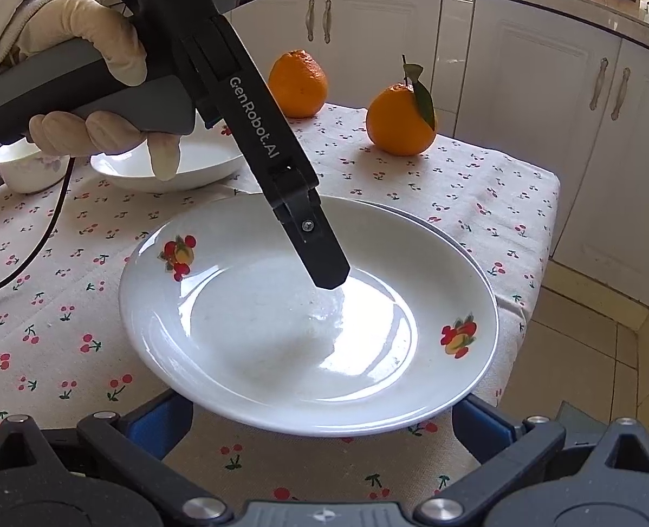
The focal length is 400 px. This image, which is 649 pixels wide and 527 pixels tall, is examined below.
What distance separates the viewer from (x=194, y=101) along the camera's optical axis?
170 mm

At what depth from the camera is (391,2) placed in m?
0.935

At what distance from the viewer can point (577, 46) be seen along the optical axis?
72.9cm

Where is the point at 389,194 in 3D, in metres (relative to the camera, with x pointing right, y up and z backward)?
(0.060, 0.065, -0.369)

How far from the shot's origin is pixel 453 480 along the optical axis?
16.0 cm

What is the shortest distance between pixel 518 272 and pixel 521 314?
4.7 cm

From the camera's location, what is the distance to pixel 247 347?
156mm

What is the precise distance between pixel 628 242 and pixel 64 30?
122.1 cm

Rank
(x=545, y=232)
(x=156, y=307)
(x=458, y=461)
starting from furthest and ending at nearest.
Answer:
(x=545, y=232), (x=458, y=461), (x=156, y=307)

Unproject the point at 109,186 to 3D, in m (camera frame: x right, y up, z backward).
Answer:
(-0.222, 0.084, -0.372)

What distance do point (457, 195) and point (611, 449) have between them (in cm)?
33.9

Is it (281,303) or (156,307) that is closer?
(156,307)

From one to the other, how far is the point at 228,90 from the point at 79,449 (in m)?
0.121

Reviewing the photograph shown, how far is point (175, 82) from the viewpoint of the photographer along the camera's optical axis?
16.9 centimetres

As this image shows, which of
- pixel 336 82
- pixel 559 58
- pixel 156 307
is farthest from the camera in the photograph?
pixel 336 82

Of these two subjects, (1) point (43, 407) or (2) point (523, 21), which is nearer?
(1) point (43, 407)

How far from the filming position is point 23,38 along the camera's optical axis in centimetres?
14.4

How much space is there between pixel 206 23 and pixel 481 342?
164mm

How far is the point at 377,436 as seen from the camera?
0.582 ft

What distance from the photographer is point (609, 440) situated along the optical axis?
0.066 metres

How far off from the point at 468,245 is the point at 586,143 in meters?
0.825

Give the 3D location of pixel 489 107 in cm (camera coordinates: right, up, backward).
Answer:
(43.6, 42.3, -95.8)

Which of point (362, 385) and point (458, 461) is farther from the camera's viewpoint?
point (458, 461)
